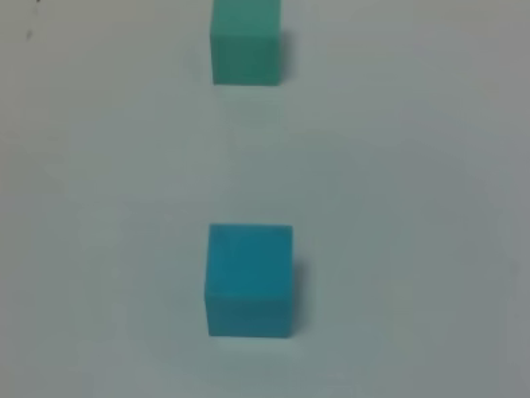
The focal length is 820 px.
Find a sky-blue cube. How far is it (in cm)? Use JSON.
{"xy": [250, 280], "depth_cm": 37.5}
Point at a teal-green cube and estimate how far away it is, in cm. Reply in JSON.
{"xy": [248, 34], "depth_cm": 47.5}
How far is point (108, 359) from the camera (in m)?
0.397
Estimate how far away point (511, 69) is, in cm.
51.5
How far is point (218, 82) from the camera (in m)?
0.506
